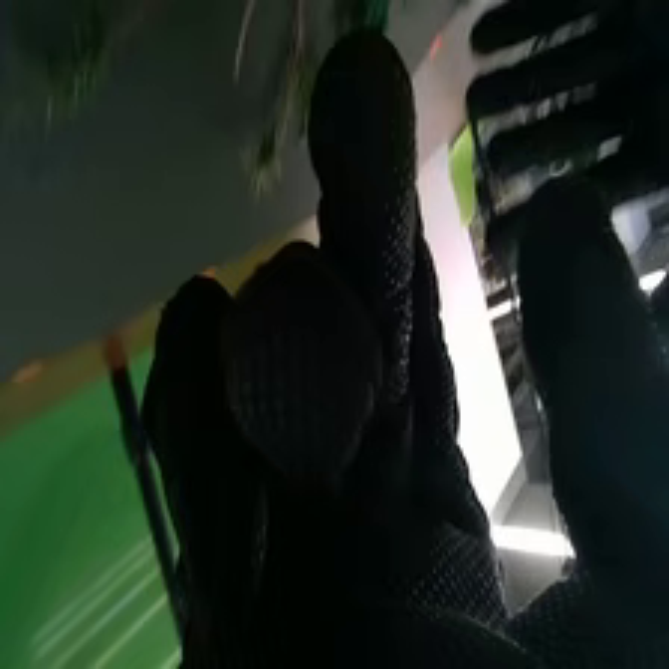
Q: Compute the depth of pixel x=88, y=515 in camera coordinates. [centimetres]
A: The depth is 101.8 cm.
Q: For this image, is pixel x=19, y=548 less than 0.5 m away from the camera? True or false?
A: false
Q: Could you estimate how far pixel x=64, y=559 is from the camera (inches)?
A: 38.3 in from the camera.
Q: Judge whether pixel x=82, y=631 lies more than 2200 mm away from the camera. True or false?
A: false
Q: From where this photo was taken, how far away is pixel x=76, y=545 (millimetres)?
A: The depth is 993 mm.
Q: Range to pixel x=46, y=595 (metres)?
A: 0.944 m or so.
